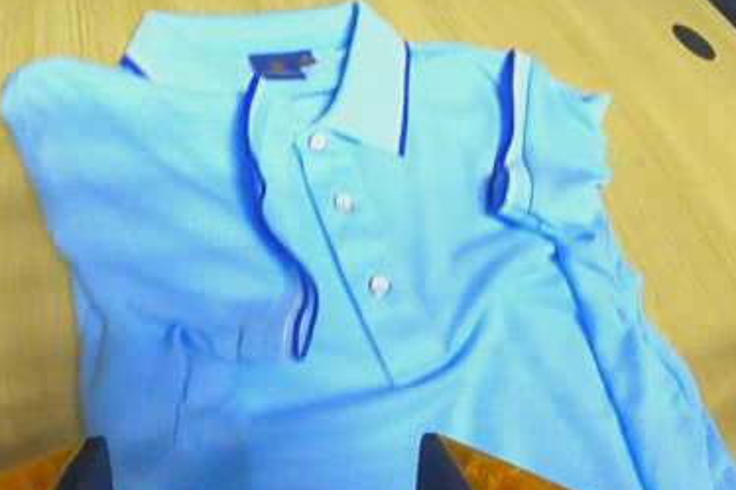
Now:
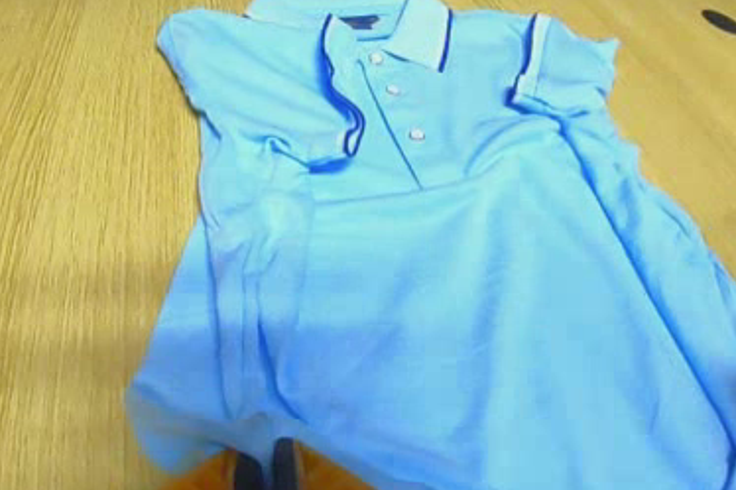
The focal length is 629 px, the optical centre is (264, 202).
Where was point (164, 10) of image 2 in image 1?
[11, 47]
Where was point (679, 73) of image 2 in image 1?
[658, 121]
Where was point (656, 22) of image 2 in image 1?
[628, 44]
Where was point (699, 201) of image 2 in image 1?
[695, 338]
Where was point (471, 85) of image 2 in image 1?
[442, 179]
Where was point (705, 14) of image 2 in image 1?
[675, 31]
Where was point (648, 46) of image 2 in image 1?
[622, 79]
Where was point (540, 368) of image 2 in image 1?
out of view
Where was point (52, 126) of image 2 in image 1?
out of view
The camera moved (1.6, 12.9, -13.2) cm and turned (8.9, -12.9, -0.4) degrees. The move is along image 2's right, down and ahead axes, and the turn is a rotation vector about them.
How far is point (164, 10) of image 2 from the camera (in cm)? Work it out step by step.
Match in image 1: (11, 47)
Lens distortion: too large to triangulate
Depth by eye ≈ 50.8 cm
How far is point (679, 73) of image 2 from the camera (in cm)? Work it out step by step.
Match in image 1: (658, 121)
Lens distortion: too large to triangulate
Depth by eye ≈ 45.7 cm
